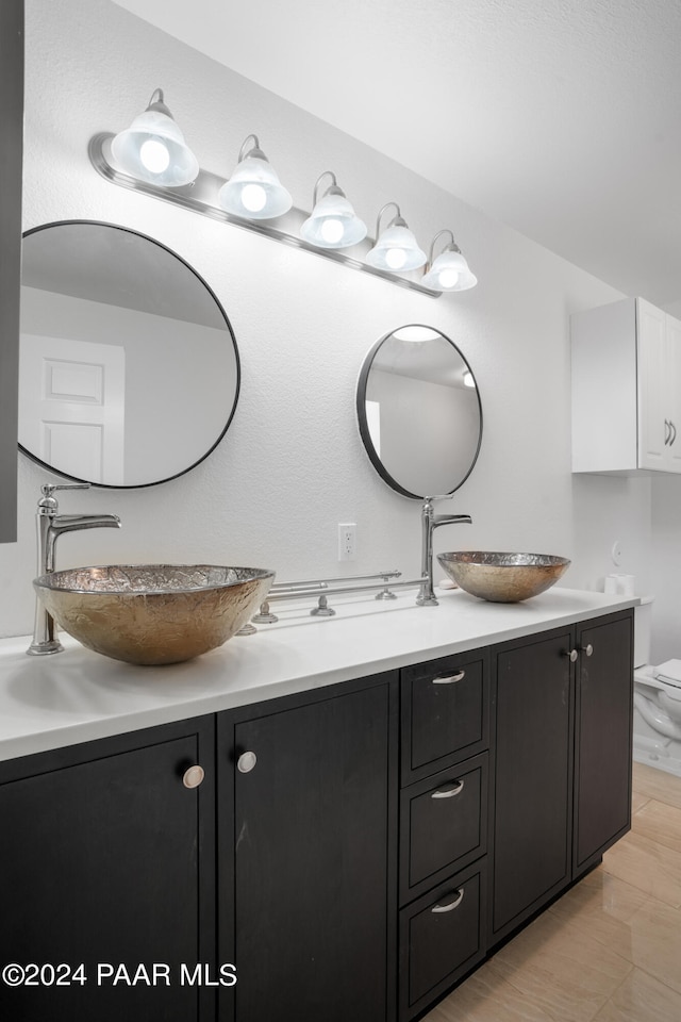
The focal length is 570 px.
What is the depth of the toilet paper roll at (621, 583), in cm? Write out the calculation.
Edges: (603, 585), (635, 585)
Actual size ≈ 16.2 cm
Size in pixels = 635 − 603 = 32 px
Distance = focal length × actual size ÷ size in pixels = 570 × 16.2 ÷ 32 = 288.6 cm
